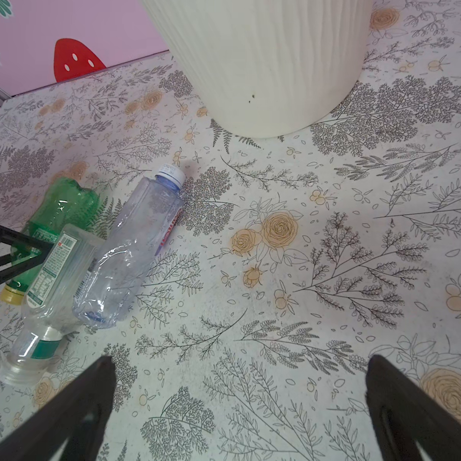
- Should a gripper that must stay clear of the white cap at (169,171) avoid moving left from the green bottle at (69,204), as seen by the camera?
(A) yes
(B) no
- B
- Trimming the image upward from its lower edge, which of the green-white label at (43,282) or the green bottle at (69,204) is the first to be trimmed off?
(A) the green-white label
(B) the green bottle
- A
- If this photo were mirrored horizontally, would the green-white label at (43,282) appear to the left or right of the white cap at (169,171)?
(A) left
(B) right
- B
- Which way should the green bottle at (69,204) be pushed to move it toward the nearest side edge of the photo, right or left?
(A) left
(B) right
- A
- If you cropped rows off the bottom of the photo one at a time, which of the green bottle at (69,204) or the green-white label at (43,282) would disappear first?
(A) the green bottle
(B) the green-white label
- B
